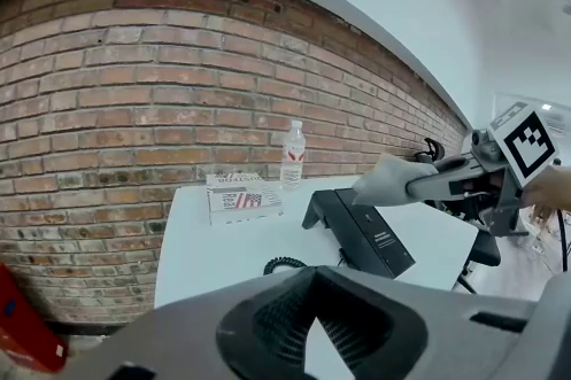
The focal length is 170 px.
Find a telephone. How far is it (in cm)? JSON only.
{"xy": [357, 230], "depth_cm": 27.7}
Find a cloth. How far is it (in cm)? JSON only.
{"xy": [387, 178], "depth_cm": 24.3}
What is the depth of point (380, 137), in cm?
93.7
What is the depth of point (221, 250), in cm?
26.6
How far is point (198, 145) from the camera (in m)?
0.472
